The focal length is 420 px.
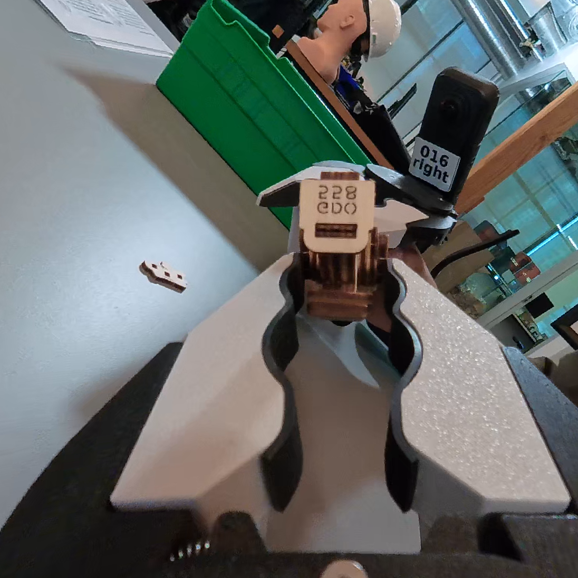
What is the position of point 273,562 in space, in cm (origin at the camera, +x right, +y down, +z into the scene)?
(-0.1, 3.4, 5.2)

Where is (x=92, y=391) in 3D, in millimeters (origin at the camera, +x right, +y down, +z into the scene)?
(-72, 39, 173)

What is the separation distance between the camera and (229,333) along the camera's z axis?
9.9 centimetres

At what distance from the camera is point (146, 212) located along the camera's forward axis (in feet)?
0.93

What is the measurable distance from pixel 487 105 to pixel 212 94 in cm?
26.9

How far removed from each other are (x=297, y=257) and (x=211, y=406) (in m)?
0.06

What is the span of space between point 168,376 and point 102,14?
1.633ft

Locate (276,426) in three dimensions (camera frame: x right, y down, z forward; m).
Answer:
(-0.001, 0.024, 0.075)

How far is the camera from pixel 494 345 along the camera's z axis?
0.09 metres

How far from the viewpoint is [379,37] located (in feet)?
5.11

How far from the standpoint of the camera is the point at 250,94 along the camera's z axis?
0.42 metres

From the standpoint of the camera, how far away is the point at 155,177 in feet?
1.06

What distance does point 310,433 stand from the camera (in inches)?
10.11

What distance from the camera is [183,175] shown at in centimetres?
36.3

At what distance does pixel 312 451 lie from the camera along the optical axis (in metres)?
0.25
